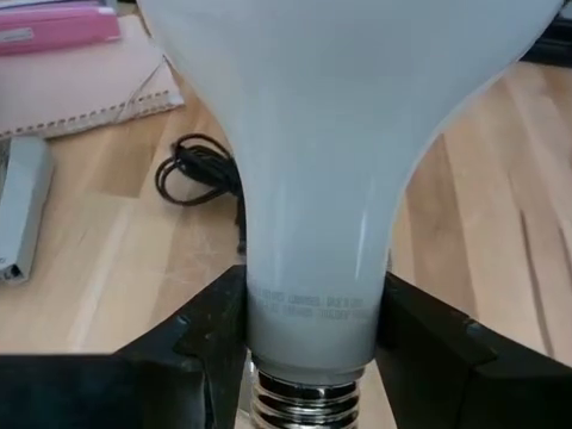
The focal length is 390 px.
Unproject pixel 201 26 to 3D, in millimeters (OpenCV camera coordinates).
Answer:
(-16, -35, 71)

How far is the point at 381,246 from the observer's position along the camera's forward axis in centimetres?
8.5

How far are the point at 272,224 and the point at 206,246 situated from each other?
0.208 metres

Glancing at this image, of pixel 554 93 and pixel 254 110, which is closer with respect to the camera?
pixel 254 110

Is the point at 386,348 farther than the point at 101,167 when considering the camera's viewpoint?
No

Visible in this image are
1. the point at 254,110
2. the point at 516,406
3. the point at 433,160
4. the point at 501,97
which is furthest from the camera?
the point at 501,97

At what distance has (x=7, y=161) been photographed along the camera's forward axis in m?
0.271

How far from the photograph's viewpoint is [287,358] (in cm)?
8.6

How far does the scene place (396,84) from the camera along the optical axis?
7.2 centimetres

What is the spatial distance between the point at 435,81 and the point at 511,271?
0.281 meters

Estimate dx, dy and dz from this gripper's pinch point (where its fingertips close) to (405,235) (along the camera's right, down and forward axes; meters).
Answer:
(0.091, -0.004, 0.201)

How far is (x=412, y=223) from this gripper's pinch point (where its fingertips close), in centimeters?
23.1

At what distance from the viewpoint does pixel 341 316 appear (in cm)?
8.5

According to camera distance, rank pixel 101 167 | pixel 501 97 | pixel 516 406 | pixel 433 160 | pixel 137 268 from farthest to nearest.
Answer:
1. pixel 501 97
2. pixel 433 160
3. pixel 101 167
4. pixel 137 268
5. pixel 516 406

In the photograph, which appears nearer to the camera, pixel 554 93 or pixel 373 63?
pixel 373 63

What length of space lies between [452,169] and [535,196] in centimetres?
7.4

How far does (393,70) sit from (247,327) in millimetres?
64

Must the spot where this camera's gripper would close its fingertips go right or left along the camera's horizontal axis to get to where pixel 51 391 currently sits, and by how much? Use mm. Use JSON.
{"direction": "left", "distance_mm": 24}

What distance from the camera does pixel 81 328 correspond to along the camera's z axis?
0.237 meters

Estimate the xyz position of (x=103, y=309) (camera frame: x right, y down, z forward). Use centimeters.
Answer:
(-12.1, 6.3, 24.6)

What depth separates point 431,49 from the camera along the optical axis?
0.229 ft

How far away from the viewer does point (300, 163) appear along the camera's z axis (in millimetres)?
78

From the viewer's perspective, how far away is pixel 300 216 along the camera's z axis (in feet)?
0.264

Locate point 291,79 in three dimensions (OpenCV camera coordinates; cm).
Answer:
(0.1, -2.5, 7.2)

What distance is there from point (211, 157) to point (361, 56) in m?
0.229

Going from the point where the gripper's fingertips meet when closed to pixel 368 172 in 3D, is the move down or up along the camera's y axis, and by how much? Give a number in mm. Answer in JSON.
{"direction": "up", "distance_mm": 29}

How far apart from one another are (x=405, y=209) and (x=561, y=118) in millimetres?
235
